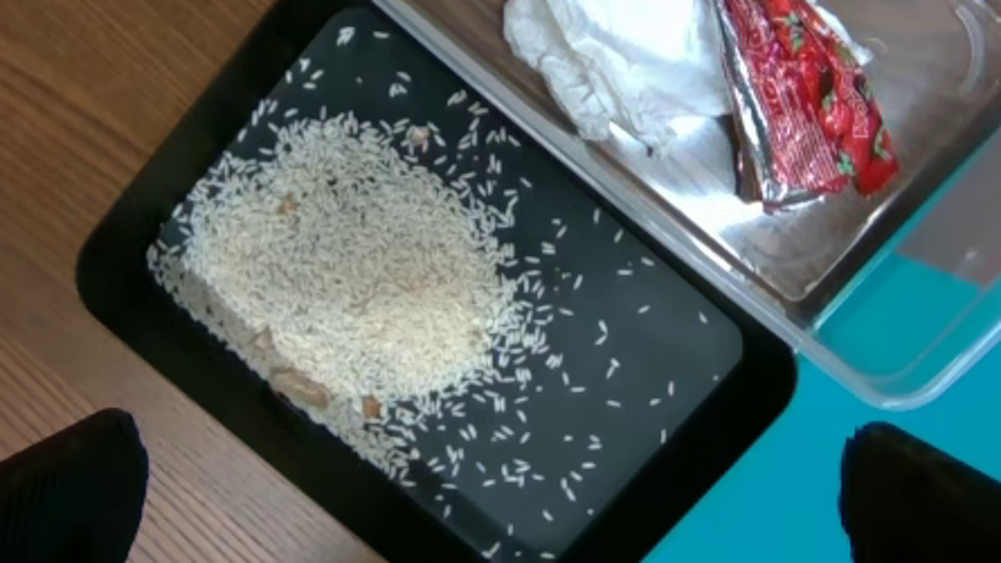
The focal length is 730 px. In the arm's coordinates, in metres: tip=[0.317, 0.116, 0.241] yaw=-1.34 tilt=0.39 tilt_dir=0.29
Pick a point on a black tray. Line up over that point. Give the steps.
Black tray: pixel (601, 537)
Spot straight below the gripper: (507, 232)
Error right in the image: about 0.046 m
Error up in the image: about -0.145 m
Image right, in the arm's axes = (cos(yaw), sin(yaw)) = (cos(-1.34), sin(-1.34)) = (0.229, -0.973)
Image up, in the arm's axes = (-sin(yaw), cos(yaw)) = (0.973, 0.229)
Move = error right * image right + error up * image up = 0.046 * (0.229, -0.973) + (-0.145) * (0.973, 0.229) = (-0.131, -0.078) m
Target = tip + move = (0.317, 0.116) + (-0.131, -0.078) = (0.186, 0.038) m
Length of the move = sqrt((-0.131)^2 + (-0.078)^2) = 0.152 m
Lined up before the move (within 0.02 m)? 0.152 >= 0.02, so no
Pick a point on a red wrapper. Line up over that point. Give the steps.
Red wrapper: pixel (806, 111)
Spot straight below the gripper: (507, 232)
Error right in the image: about 0.118 m
Error up in the image: about 0.055 m
Image right, in the arm's axes = (cos(yaw), sin(yaw)) = (cos(-1.34), sin(-1.34)) = (0.229, -0.973)
Image up, in the arm's axes = (-sin(yaw), cos(yaw)) = (0.973, 0.229)
Move = error right * image right + error up * image up = 0.118 * (0.229, -0.973) + 0.055 * (0.973, 0.229) = (0.081, -0.102) m
Target = tip + move = (0.317, 0.116) + (0.081, -0.102) = (0.398, 0.014) m
Length of the move = sqrt(0.081^2 + (-0.102)^2) = 0.130 m
Lined up before the move (within 0.02 m)? 0.130 >= 0.02, so no
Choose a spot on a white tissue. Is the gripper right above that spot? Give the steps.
White tissue: pixel (612, 30)
Spot straight below the gripper: (507, 232)
Error right in the image: about 0.042 m
Error up in the image: about 0.089 m
Image right, in the arm's axes = (cos(yaw), sin(yaw)) = (cos(-1.34), sin(-1.34)) = (0.229, -0.973)
Image up, in the arm's axes = (-sin(yaw), cos(yaw)) = (0.973, 0.229)
Move = error right * image right + error up * image up = 0.042 * (0.229, -0.973) + 0.089 * (0.973, 0.229) = (0.096, -0.020) m
Target = tip + move = (0.317, 0.116) + (0.096, -0.020) = (0.413, 0.096) m
Length of the move = sqrt(0.096^2 + (-0.020)^2) = 0.098 m
Lined up (within 0.02 m)? 0.098 >= 0.02, so no
